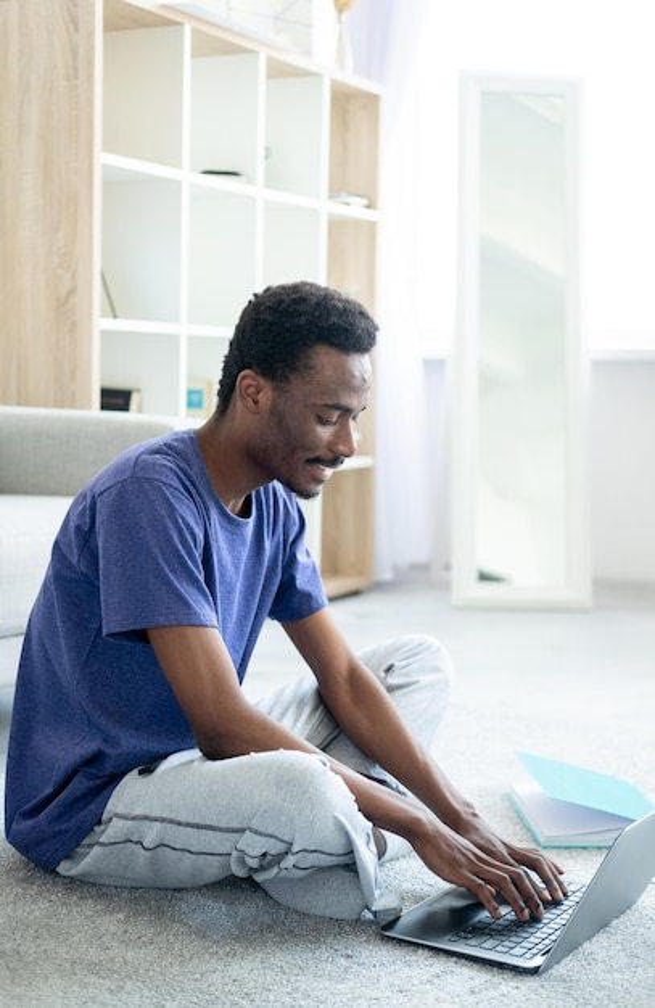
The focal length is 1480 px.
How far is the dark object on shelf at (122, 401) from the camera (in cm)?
366.4
